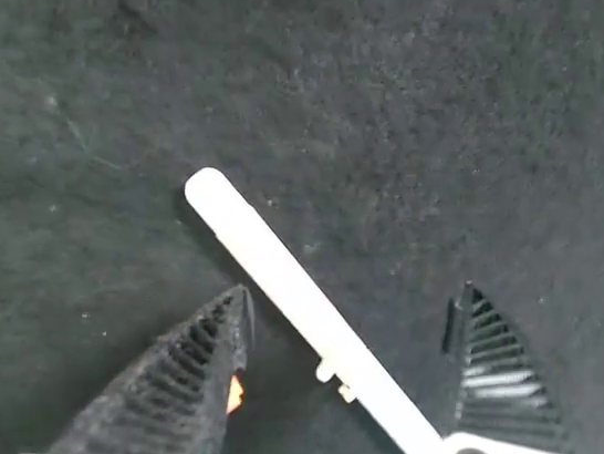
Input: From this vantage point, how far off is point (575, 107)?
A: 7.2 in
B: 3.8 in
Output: A: 7.2 in
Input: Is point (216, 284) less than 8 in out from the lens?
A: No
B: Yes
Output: B: Yes
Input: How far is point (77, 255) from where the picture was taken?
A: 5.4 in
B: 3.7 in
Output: A: 5.4 in
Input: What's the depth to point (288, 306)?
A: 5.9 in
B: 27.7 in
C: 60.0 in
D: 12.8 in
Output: A: 5.9 in
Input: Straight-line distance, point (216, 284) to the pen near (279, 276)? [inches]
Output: 0.8 in
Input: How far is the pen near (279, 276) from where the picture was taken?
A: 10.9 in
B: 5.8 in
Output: B: 5.8 in
